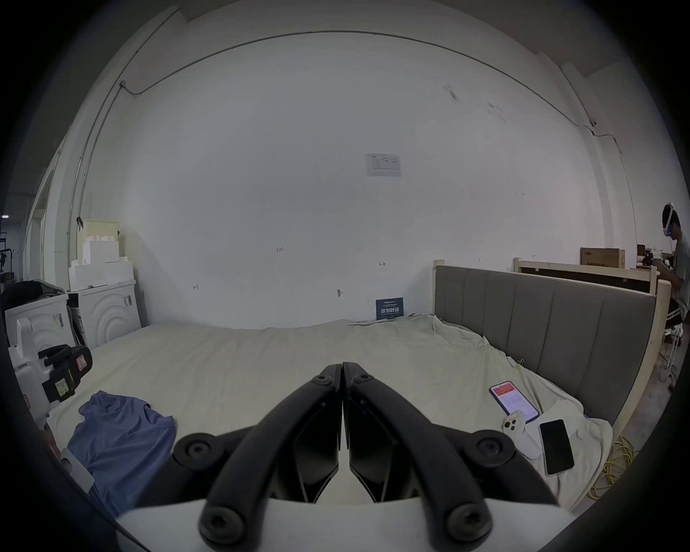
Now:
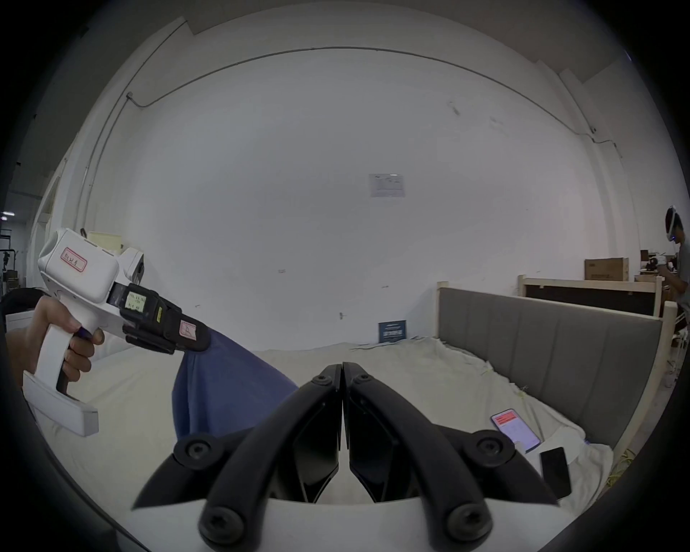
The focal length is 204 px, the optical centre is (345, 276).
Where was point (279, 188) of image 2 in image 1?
[276, 167]
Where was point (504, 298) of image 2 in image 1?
[499, 273]
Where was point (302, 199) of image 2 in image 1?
[299, 178]
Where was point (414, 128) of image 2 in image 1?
[412, 110]
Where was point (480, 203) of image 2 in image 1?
[476, 185]
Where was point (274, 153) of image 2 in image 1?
[271, 134]
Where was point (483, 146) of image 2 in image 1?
[480, 130]
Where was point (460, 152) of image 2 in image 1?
[457, 135]
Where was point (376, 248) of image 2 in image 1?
[372, 226]
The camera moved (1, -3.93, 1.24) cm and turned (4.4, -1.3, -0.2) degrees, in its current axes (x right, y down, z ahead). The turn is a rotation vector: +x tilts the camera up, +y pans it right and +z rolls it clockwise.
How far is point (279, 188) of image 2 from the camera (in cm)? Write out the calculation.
Same point in image 1: (276, 167)
Lens distortion: too large to triangulate
Depth by eye ≈ 116.5 cm
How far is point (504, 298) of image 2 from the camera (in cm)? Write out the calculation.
Same point in image 1: (499, 273)
Lens distortion: too large to triangulate
Depth by eye ≈ 58.6 cm
